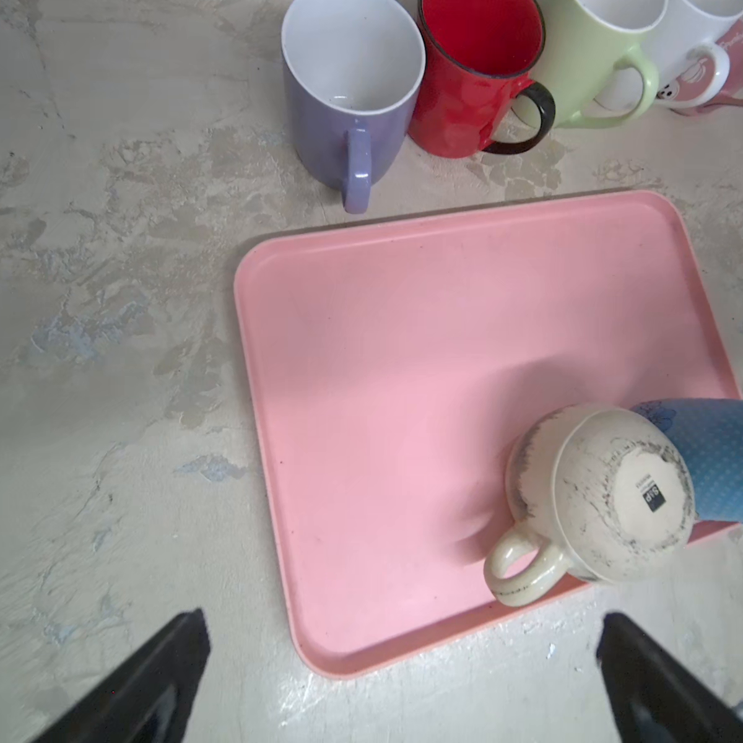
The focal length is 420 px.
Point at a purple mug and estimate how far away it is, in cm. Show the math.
Location: (354, 52)
Opposite edges: (287, 106), (414, 106)
Size in the image = 414 - 287 = 127 px
True size ≈ 7.9 cm
Depth = focal length * true size / size in the image = 420 * 7.9 / 127 = 26.1 cm
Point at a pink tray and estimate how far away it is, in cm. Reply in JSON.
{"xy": [424, 331], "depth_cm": 31.1}
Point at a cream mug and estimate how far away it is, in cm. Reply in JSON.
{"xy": [597, 481], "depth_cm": 22.2}
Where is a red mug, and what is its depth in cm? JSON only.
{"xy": [486, 39], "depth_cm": 31.6}
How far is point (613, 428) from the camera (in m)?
0.235
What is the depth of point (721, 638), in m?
0.316
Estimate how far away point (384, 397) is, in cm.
29.6
